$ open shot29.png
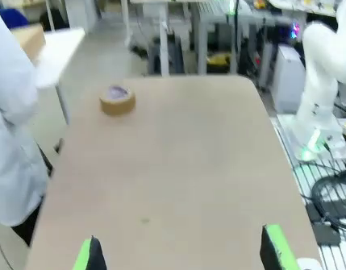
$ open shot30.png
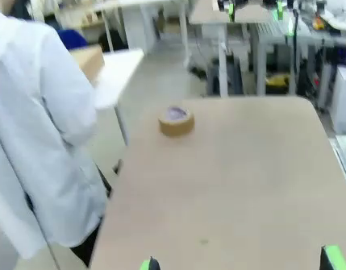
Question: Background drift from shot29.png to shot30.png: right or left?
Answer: right

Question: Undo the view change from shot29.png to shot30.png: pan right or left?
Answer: right

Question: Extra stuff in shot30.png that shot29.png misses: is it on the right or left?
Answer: left

